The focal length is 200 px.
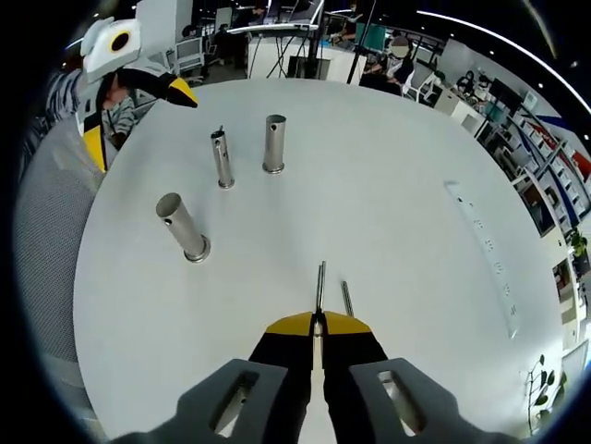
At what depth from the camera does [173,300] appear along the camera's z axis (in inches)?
5.06

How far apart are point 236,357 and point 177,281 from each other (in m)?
0.081

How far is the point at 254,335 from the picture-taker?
5.08 inches

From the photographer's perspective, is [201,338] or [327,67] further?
[327,67]

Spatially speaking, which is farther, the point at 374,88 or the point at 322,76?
the point at 374,88

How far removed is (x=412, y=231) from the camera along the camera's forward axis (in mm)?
207

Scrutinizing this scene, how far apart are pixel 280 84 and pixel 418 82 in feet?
7.825

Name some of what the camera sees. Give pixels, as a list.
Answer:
- thin wire cotter pin (320, 286)

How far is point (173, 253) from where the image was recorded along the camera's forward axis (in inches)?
5.89

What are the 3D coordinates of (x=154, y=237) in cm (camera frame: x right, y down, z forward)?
(-15.5, 1.1, 15.3)

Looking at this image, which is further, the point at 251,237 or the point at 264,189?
the point at 264,189

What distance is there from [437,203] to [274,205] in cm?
23.4

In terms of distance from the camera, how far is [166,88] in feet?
0.456

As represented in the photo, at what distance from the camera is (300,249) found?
6.87 inches

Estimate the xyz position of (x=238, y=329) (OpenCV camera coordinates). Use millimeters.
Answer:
(-53, 80, 129)

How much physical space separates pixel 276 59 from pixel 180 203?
2071 mm

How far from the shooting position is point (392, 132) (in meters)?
0.339

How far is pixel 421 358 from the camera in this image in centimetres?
13.0
